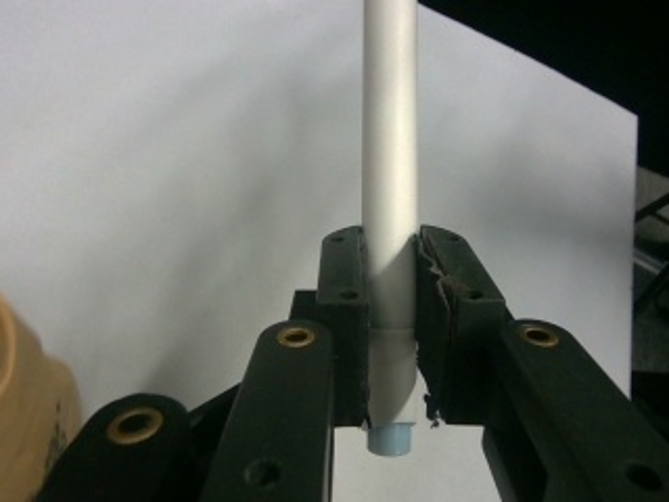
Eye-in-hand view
- Farther one, the surface at (222, 28) or the surface at (396, 126)? Answer in a sentence.
- The surface at (222, 28) is the farther one.
- Give the depth of the surface at (552, 260) relative to the camera. Answer in inches. Tell me briefly.
- Maybe 11.0 inches.
- Distance from camera: which is greater, the surface at (147, 197) or the surface at (452, 360)? Answer in a sentence.
- It's the surface at (147, 197).
- Determine whether the surface at (9, 383) or the surface at (496, 111) is closer to the camera. Tell me briefly.
- The surface at (9, 383), I think.
